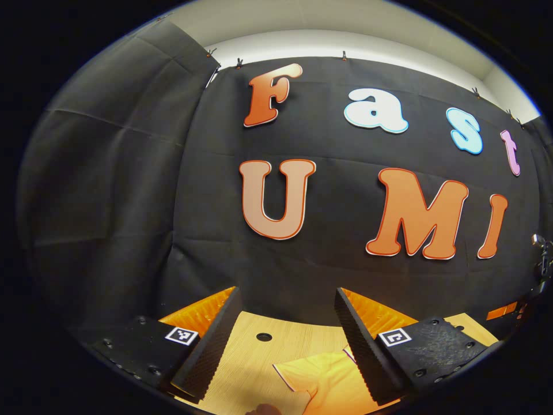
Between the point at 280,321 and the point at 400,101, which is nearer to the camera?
the point at 400,101

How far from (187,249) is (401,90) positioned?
1.14 meters

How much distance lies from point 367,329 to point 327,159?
583 millimetres

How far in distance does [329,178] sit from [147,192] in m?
0.66

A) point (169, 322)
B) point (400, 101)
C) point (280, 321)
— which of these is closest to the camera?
point (169, 322)

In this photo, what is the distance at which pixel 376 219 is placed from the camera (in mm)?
523

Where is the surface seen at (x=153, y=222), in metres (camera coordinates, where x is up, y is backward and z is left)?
(-0.058, -0.590, 0.473)

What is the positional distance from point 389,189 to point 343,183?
0.498 ft

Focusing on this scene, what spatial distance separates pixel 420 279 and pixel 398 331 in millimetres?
654

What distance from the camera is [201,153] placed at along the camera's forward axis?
2.296 ft

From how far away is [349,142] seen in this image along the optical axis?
0.55 meters

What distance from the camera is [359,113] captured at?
535 mm

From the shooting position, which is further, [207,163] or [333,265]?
[207,163]

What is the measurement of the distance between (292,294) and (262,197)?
0.44 meters

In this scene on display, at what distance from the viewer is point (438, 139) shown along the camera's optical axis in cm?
41.5

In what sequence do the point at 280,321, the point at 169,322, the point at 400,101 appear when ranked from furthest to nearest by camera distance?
the point at 280,321 > the point at 400,101 > the point at 169,322

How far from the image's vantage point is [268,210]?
68.2 centimetres

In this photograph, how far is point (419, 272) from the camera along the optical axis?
1.535 ft

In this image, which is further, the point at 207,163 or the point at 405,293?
the point at 207,163

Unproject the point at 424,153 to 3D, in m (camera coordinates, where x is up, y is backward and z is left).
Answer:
(0.215, -0.449, -0.493)

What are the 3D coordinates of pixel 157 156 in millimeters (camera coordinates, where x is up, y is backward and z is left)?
(227, -584, 467)

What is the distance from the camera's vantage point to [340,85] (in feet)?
1.81

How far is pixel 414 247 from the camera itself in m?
0.47
